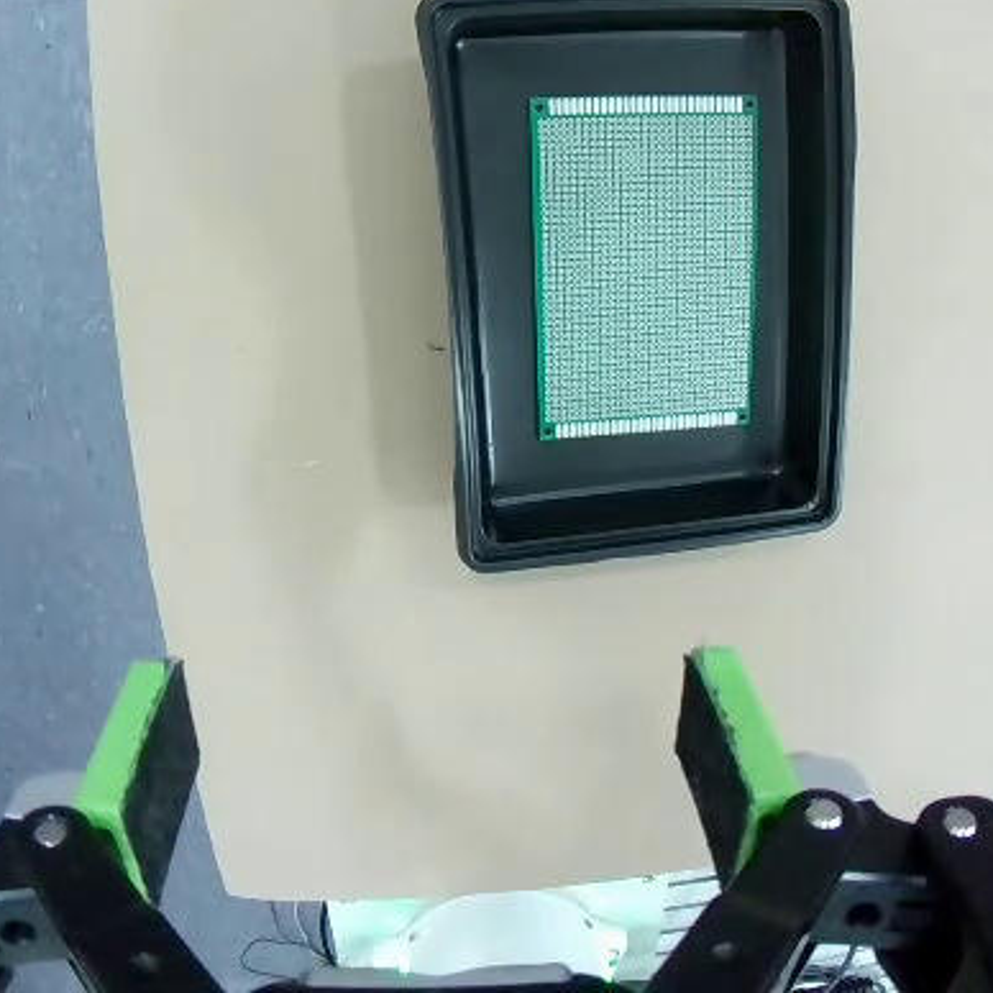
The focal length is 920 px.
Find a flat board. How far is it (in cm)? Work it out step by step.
Pixel: (646, 267)
Edge pixels: (643, 95), (643, 431)
Apparent span = 431 - 95 = 336 px
True span: about 11.9 cm
Distance from the camera = focal length * true span / apparent span = 920 * 11.9 / 336 = 32.6 cm
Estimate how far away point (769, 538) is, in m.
0.35
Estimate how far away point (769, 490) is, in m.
0.33
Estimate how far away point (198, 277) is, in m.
0.31
